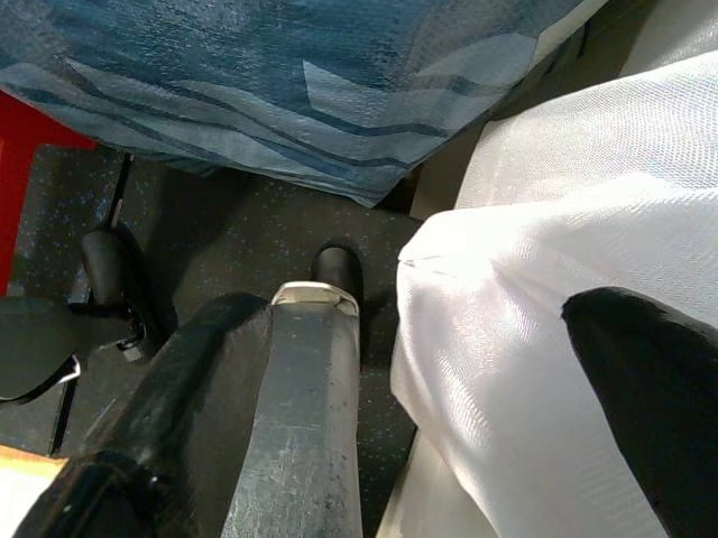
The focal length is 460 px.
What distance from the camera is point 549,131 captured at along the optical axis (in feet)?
0.796

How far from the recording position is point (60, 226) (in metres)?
0.602

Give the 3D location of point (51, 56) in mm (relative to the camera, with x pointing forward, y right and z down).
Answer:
(223, -152, -102)

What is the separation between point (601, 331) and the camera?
8.9cm

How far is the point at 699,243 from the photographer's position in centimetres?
11.9

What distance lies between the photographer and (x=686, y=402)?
0.068 meters

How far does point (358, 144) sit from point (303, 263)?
370 mm

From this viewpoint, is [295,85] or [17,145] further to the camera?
[17,145]

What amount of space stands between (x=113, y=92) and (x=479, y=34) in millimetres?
196

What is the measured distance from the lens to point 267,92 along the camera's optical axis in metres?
0.214

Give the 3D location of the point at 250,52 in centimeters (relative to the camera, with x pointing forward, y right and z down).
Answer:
(18.4, -4.4, -8.6)

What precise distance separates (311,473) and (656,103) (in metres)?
0.178

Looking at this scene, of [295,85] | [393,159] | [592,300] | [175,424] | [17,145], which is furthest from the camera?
[17,145]

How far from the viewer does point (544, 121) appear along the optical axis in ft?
0.814

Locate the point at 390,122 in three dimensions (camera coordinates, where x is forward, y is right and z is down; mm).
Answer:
(245, 17, -76)

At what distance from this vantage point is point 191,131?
0.302 meters

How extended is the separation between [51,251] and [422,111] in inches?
22.91

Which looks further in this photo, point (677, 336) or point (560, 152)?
point (560, 152)

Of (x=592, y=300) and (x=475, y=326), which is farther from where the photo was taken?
(x=475, y=326)

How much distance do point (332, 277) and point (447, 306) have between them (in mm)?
348

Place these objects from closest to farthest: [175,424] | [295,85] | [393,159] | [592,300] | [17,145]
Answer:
[175,424] → [592,300] → [295,85] → [393,159] → [17,145]

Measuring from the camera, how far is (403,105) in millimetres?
228

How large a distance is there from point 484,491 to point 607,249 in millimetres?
102
